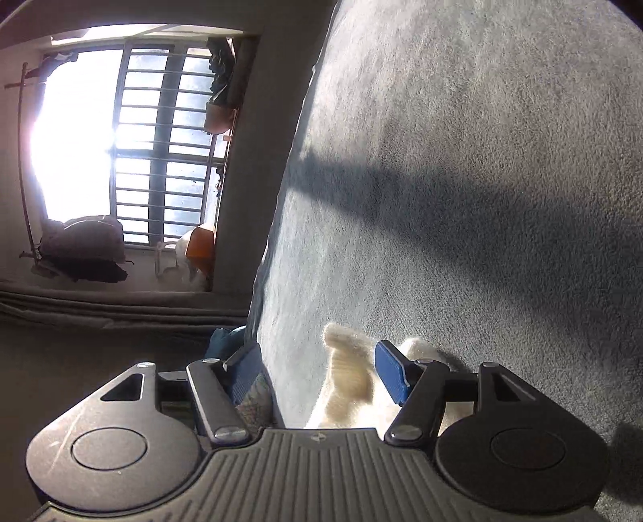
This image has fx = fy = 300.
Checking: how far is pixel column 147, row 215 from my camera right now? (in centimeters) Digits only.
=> 206.0
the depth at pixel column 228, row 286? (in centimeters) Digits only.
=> 173.6
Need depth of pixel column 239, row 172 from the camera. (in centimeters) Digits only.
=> 133.3
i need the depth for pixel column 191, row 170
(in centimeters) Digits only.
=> 193.8
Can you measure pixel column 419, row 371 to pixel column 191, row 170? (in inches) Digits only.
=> 87.6
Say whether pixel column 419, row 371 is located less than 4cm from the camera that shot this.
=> No.
